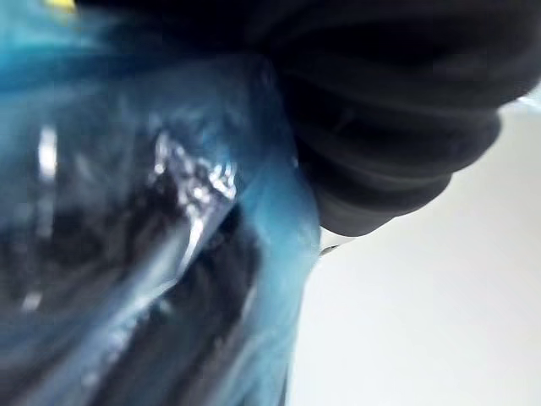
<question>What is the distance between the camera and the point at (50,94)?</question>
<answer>62mm</answer>
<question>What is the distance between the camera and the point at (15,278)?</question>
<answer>52mm</answer>
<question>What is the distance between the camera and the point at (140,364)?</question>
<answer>65mm</answer>
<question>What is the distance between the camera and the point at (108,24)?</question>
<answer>71mm</answer>
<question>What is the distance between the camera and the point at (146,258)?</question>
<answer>68mm</answer>
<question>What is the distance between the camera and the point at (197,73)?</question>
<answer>74mm</answer>
